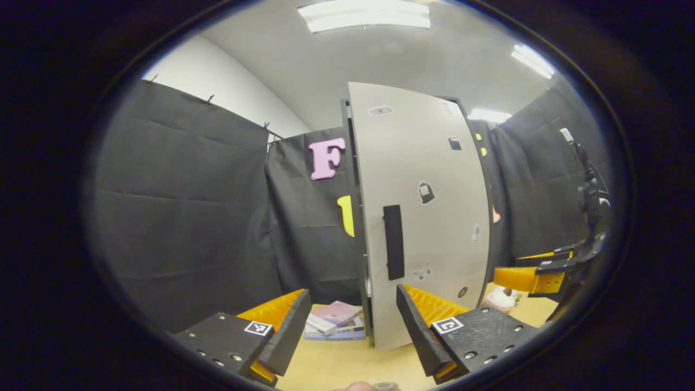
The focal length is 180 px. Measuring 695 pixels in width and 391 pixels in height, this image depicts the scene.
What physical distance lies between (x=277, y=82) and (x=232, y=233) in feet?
7.649

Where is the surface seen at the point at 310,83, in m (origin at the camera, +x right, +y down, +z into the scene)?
(-0.517, -1.882, 1.923)

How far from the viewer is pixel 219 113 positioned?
2.652 ft

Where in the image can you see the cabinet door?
[429, 218]

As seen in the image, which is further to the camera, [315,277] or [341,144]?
[341,144]

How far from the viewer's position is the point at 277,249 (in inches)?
42.74

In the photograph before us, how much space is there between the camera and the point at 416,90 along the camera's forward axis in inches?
79.07

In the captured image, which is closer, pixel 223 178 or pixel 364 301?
pixel 364 301

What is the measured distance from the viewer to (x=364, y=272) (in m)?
0.437

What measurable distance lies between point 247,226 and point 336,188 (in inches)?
26.35

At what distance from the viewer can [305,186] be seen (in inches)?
48.08

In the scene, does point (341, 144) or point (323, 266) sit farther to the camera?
point (341, 144)

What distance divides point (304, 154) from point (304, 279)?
1.051 metres

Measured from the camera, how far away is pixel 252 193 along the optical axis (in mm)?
1059

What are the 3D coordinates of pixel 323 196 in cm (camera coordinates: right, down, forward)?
(-16.0, -2.4, 118.9)

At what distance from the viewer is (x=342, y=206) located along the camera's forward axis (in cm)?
115.9

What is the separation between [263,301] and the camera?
83.1cm

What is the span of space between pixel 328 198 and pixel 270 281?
2.503ft
